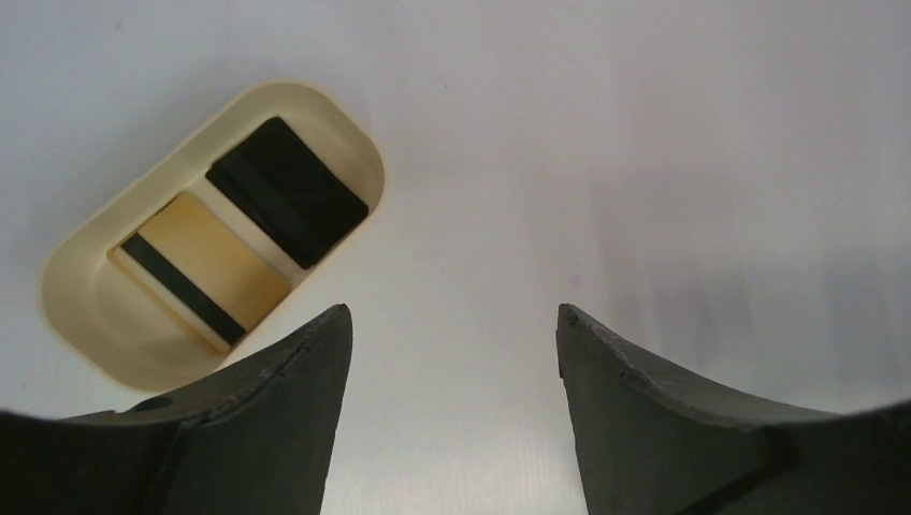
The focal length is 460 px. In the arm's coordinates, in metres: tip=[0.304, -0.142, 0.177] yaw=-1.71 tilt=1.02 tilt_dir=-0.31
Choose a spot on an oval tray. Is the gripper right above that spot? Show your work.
Oval tray: pixel (67, 295)
Spot straight below the gripper: (387, 315)
Offset right in the picture ≈ -0.177 m
Offset up in the picture ≈ 0.012 m
Picture right, in the arm's axes = (cos(yaw), sin(yaw)) = (cos(-1.71), sin(-1.71)) = (-0.139, -0.990)
Picture up, in the arm's axes = (-sin(yaw), cos(yaw)) = (0.990, -0.139)
Move = offset right * picture right + offset up * picture up = -0.177 * (-0.139, -0.990) + 0.012 * (0.990, -0.139) = (0.036, 0.174) m
Target = tip + move = (0.304, -0.142) + (0.036, 0.174) = (0.340, 0.032) m
Distance to move = sqrt(0.036^2 + 0.174^2) = 0.178 m
Lined up (within 0.02 m)? 0.178 >= 0.02, so no
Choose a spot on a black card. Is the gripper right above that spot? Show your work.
Black card: pixel (288, 191)
Spot straight below the gripper: (387, 315)
Offset right in the picture ≈ -0.066 m
Offset up in the picture ≈ 0.081 m
Picture right, in the arm's axes = (cos(yaw), sin(yaw)) = (cos(-1.71), sin(-1.71)) = (-0.139, -0.990)
Picture up, in the arm's axes = (-sin(yaw), cos(yaw)) = (0.990, -0.139)
Move = offset right * picture right + offset up * picture up = -0.066 * (-0.139, -0.990) + 0.081 * (0.990, -0.139) = (0.089, 0.054) m
Target = tip + move = (0.304, -0.142) + (0.089, 0.054) = (0.393, -0.088) m
Distance to move = sqrt(0.089^2 + 0.054^2) = 0.104 m
Lined up (within 0.02 m)? 0.104 >= 0.02, so no
